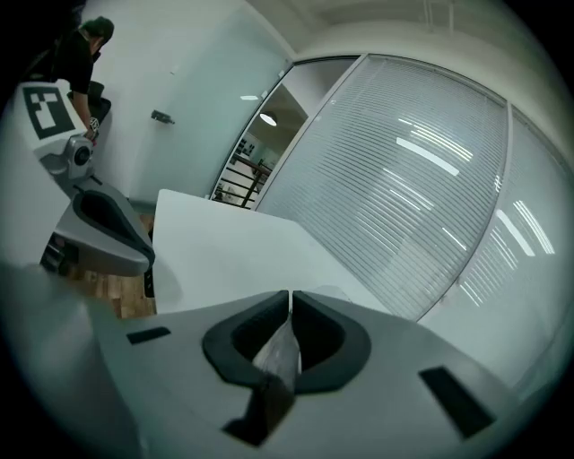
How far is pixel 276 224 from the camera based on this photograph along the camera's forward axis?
519 millimetres

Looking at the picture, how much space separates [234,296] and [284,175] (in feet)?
2.556

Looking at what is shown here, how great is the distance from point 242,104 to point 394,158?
1493 mm

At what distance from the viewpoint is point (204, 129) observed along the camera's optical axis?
1.044 meters

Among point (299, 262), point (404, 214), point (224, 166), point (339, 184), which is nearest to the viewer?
point (299, 262)

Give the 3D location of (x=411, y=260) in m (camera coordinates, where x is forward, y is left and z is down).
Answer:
(0.418, -0.478, 0.133)

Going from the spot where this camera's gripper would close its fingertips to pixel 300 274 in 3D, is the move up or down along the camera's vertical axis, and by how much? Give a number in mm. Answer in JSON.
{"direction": "down", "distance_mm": 65}

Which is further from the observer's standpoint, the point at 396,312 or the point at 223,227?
the point at 396,312

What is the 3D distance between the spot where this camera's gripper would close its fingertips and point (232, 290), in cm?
11.1

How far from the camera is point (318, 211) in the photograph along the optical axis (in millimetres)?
675

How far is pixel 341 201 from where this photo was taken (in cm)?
61.6

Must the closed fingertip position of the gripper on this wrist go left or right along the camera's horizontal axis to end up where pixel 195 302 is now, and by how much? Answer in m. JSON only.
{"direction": "left", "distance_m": 0.104}

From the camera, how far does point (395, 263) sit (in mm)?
452

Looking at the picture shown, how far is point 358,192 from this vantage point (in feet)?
1.880

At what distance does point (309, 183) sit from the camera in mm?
720

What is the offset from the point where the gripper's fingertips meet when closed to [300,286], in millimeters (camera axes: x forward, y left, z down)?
(173, -32, 77)

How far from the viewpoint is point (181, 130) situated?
2.983ft

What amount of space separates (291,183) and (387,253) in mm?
617

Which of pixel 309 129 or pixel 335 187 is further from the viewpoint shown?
pixel 309 129

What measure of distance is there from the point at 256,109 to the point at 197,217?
63.53 inches

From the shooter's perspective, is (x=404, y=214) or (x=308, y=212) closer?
(x=404, y=214)

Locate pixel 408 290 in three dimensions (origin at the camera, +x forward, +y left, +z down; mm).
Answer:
(405, -472, 252)

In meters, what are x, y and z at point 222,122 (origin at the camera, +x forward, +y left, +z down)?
(1.104, 0.685, -1.072)

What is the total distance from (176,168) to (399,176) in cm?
181.3

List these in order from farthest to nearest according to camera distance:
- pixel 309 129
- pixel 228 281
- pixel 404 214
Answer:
pixel 309 129 > pixel 404 214 > pixel 228 281

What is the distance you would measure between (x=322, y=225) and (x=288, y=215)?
0.705ft

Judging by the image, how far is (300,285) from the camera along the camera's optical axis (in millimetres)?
282
